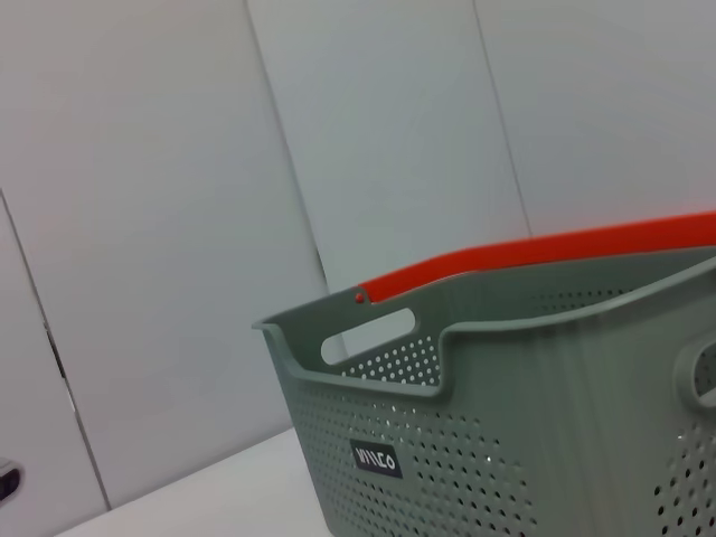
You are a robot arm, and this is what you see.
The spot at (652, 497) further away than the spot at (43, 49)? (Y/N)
N
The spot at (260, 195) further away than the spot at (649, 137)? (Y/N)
Y
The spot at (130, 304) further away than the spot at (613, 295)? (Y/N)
Y
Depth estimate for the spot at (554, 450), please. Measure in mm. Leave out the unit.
316
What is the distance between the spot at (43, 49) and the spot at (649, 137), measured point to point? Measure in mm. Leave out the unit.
707
